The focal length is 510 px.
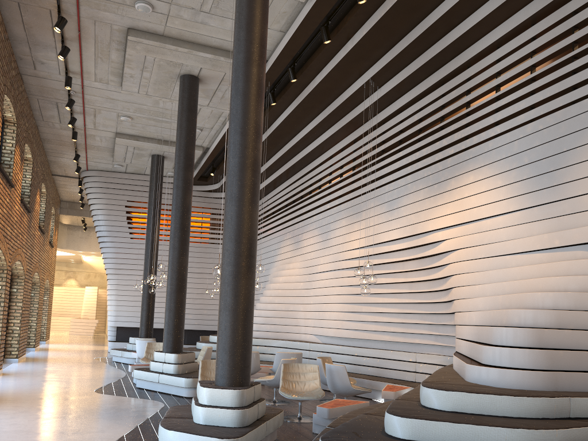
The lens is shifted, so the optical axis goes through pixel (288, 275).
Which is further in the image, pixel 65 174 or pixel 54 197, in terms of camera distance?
pixel 54 197

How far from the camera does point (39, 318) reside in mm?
17612

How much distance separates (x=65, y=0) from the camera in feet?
25.5

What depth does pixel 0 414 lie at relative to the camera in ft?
21.8

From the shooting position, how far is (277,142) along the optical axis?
12.6m

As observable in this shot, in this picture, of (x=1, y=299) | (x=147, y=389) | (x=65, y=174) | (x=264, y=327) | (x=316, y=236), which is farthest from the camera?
(x=65, y=174)

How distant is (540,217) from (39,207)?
13.9 m

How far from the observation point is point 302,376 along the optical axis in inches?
298

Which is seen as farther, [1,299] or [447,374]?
[1,299]

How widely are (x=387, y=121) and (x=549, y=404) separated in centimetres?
690

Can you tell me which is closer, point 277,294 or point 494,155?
point 494,155

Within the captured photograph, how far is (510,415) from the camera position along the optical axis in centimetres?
391

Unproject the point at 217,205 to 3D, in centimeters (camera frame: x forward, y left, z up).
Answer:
(1625, 227, 225)

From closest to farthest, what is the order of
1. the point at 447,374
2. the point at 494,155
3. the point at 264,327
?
the point at 447,374 < the point at 494,155 < the point at 264,327

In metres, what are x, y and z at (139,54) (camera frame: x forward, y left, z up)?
(9.05, 2.66, 3.94)

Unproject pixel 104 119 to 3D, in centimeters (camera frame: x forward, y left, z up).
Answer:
(1256, 455, 386)

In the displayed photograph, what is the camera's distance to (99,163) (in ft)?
53.5

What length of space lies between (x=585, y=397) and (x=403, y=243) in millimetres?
4847

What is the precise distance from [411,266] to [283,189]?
7080 mm

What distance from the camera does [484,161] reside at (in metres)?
6.85

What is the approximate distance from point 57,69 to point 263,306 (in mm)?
7012

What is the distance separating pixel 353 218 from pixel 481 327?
530 centimetres

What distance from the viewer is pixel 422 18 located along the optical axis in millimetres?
7204
